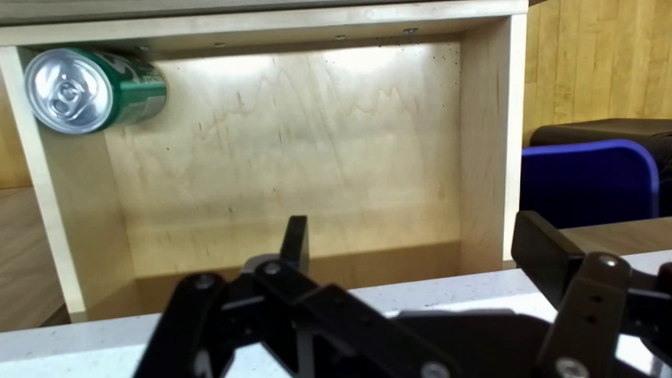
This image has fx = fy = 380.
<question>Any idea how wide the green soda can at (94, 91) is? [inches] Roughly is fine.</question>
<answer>2 in</answer>
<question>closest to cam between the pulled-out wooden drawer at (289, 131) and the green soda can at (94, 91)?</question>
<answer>The green soda can</answer>
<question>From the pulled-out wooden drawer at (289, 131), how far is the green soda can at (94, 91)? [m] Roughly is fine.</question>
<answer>0.17 m</answer>
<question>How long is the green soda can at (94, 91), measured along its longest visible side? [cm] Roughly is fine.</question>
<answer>11 cm</answer>
